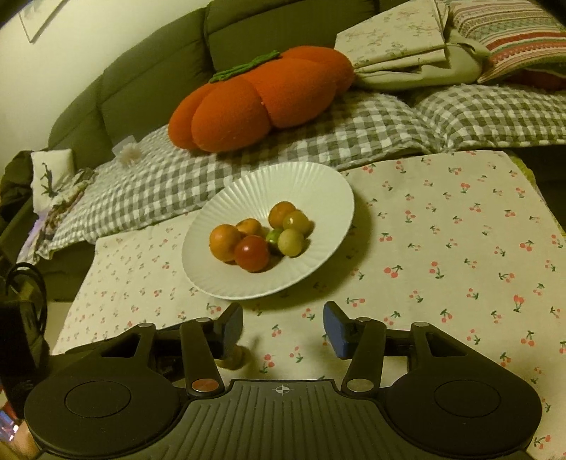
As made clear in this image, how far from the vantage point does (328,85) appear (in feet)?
1.103

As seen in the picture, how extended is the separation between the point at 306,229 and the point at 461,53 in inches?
17.65

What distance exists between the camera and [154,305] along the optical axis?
0.320m

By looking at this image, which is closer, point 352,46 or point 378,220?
point 378,220

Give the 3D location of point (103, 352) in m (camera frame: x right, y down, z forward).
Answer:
(-0.056, 0.033, 0.063)

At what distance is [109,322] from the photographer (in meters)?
0.332

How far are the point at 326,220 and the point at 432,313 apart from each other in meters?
0.144

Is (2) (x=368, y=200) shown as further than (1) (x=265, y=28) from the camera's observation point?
No

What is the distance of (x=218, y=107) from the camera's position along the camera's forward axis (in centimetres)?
34.7

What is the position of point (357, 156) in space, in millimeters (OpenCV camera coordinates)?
(101, -120, 339)

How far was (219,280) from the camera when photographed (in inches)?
10.64

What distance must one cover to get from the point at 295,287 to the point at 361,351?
0.194 m

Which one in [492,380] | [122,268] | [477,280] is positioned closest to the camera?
[492,380]

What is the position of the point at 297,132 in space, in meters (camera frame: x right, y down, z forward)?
(0.021, -0.178, 0.392)

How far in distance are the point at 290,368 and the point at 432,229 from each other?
0.199m

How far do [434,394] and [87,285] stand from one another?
22.84 inches

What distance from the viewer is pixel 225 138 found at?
1.184 ft

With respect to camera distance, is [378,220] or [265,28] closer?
[378,220]

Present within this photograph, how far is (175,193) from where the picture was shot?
1.418ft

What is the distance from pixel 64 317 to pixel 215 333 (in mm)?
1412

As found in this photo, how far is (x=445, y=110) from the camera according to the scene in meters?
0.335

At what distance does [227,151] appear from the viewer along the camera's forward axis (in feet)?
1.377

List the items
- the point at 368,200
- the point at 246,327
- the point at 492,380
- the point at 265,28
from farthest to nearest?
the point at 265,28 → the point at 368,200 → the point at 246,327 → the point at 492,380
